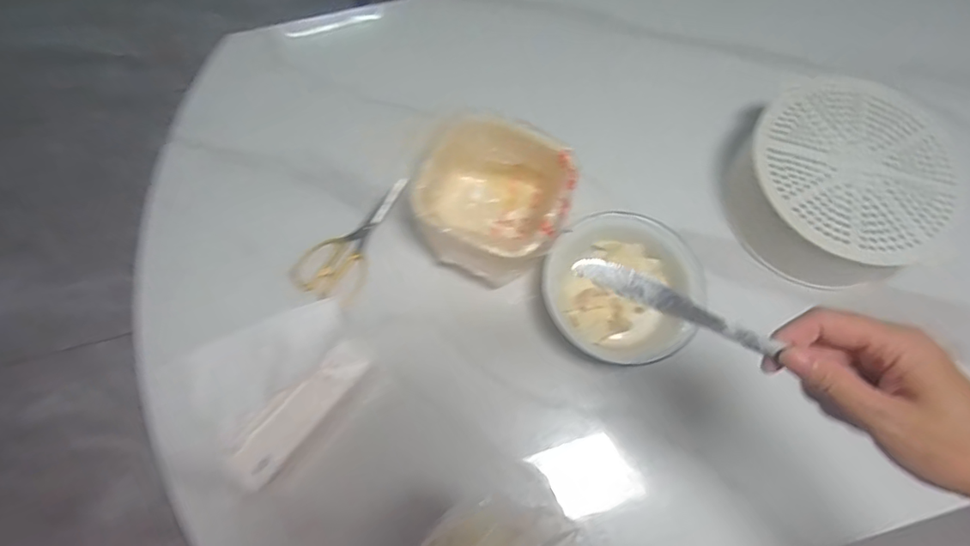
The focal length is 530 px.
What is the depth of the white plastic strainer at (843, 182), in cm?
65.2
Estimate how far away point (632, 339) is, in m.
0.56
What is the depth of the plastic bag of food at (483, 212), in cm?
63.5
